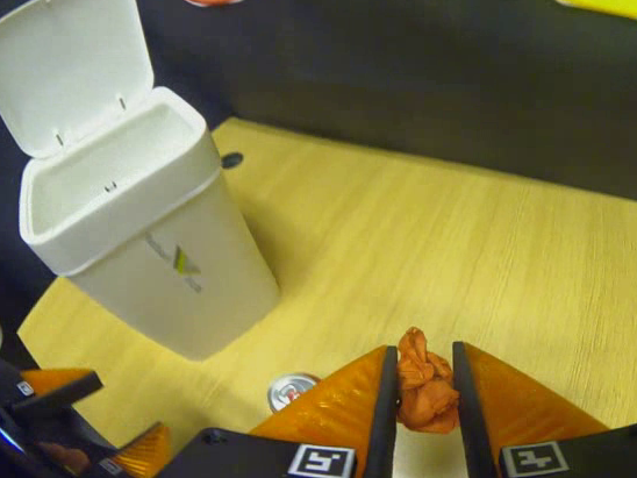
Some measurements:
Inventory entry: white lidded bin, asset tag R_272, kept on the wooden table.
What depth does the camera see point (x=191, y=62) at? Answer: The depth is 0.719 metres.
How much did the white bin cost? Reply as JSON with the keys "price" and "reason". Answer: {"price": null, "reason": "The photo doesn't show what the bin cost."}
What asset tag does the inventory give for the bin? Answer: The bin's asset tag is R_272.
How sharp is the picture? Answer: Slightly soft and grainy.
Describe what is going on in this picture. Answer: A gripper with orange fingers is holding a crumpled orange item above a light wooden surface. A white bin with its lid open stands on the left, and the top of a can shows near the gripper. The background is dark.
